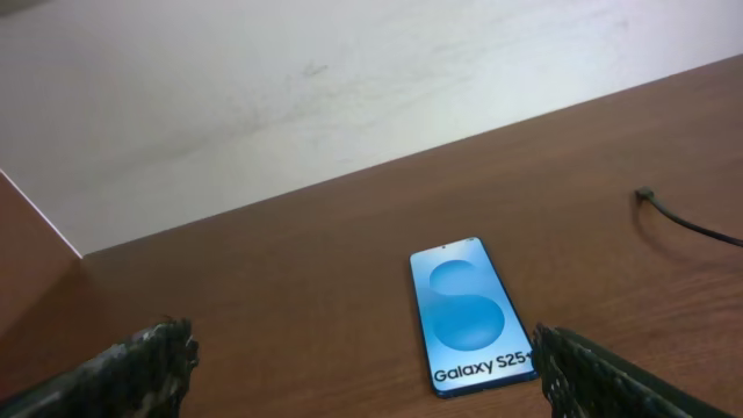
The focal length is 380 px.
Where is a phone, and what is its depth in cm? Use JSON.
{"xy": [476, 340], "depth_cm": 28.8}
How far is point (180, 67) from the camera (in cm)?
54.2
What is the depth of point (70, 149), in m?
0.590
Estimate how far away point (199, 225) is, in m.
0.640
